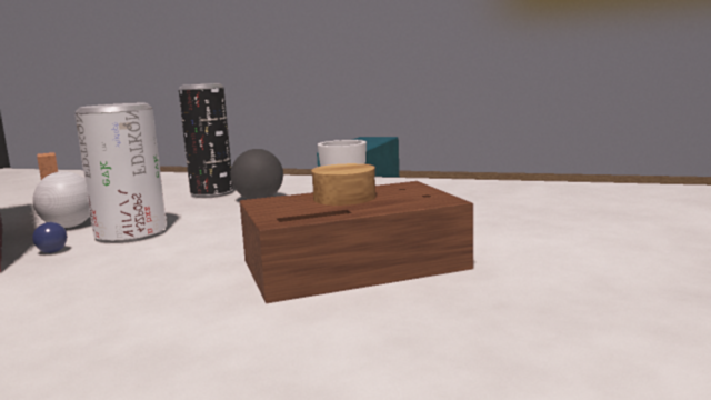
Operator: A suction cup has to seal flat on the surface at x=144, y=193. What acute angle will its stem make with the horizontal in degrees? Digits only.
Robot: 0
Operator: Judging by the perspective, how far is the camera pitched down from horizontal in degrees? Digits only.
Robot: 13
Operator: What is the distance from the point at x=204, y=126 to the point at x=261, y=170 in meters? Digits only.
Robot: 0.10
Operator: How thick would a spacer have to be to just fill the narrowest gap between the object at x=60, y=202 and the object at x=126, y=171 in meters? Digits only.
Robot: 0.03
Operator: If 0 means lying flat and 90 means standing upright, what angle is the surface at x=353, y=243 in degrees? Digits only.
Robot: 90
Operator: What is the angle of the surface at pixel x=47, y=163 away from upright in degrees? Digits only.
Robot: 0
